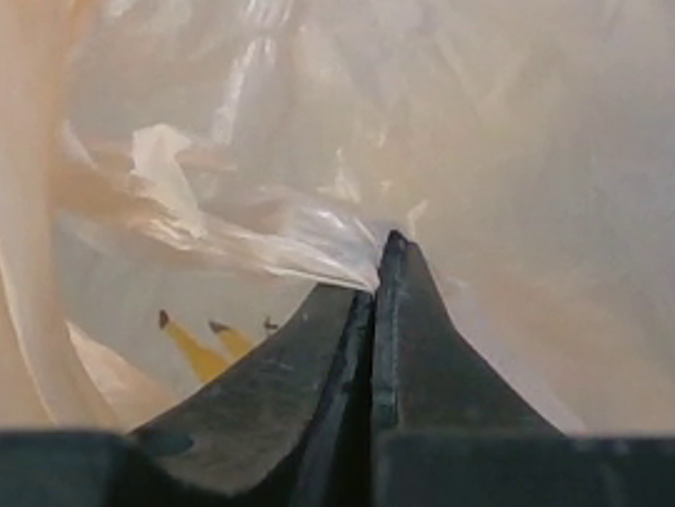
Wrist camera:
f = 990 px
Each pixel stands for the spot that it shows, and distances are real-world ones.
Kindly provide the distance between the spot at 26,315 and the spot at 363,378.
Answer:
0.051 m
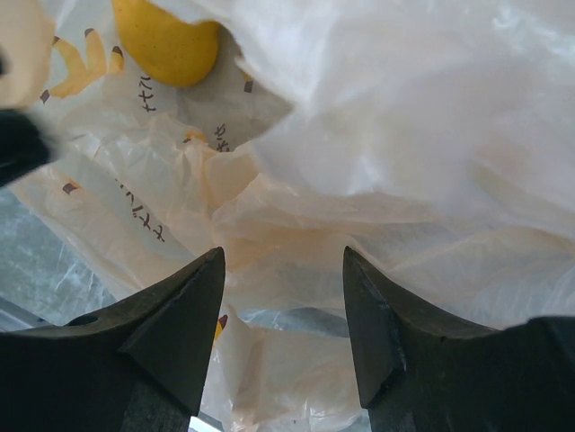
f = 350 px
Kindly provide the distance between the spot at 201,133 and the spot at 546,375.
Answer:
0.220 m
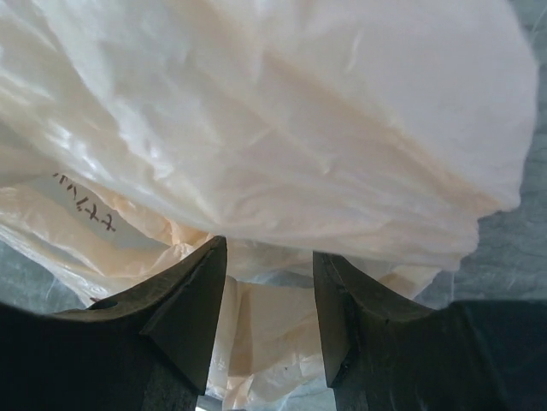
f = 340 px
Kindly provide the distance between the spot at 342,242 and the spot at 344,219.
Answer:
0.010 m
